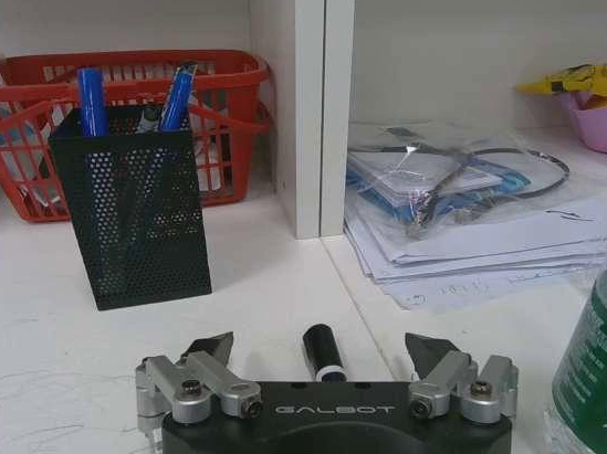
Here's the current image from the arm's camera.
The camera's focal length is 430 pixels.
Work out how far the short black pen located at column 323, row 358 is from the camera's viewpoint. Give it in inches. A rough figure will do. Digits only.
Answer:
8
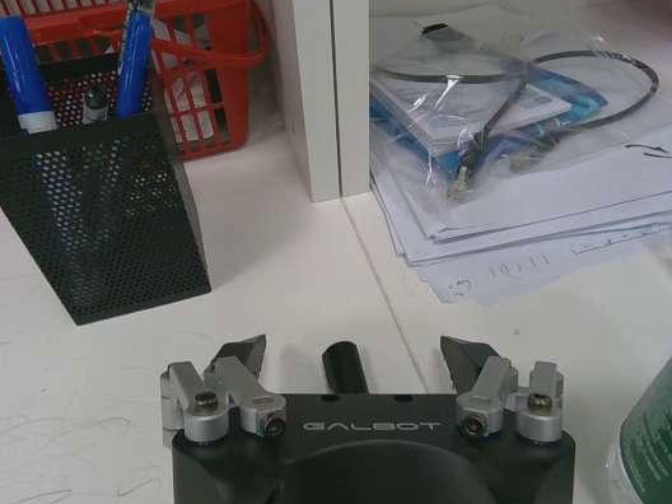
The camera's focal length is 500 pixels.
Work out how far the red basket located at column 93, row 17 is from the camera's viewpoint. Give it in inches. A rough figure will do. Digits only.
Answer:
10
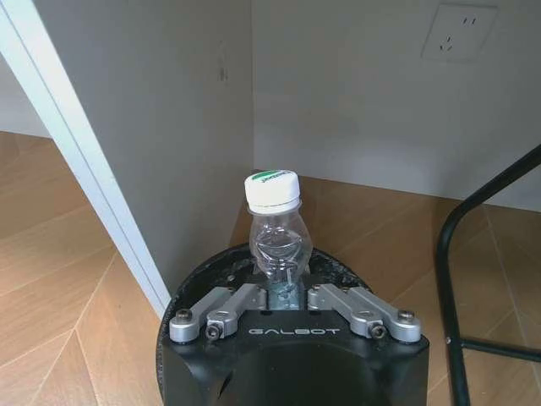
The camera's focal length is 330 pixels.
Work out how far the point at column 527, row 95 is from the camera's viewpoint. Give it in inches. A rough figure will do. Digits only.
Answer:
24
